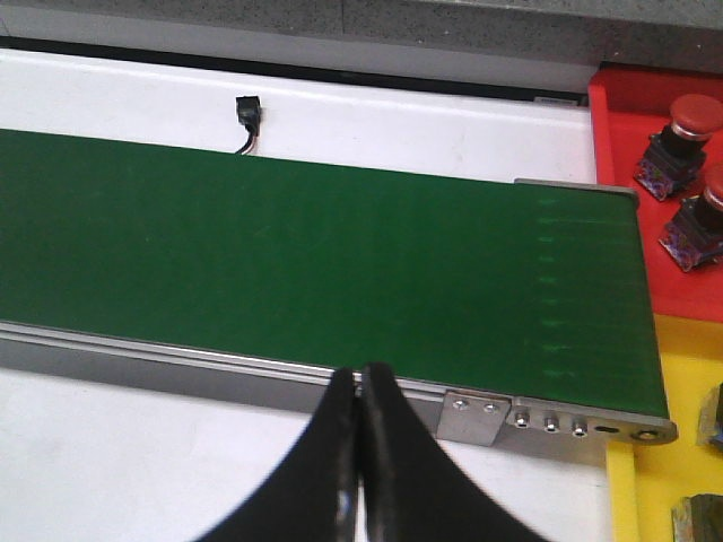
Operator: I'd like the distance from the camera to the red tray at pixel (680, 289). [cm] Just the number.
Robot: 39.6
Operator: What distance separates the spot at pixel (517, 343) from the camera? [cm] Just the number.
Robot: 29.8
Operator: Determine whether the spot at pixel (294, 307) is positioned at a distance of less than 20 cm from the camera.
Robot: no
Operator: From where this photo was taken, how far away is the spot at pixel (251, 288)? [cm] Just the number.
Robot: 32.3
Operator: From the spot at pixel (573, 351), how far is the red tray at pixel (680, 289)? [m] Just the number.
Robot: 0.154
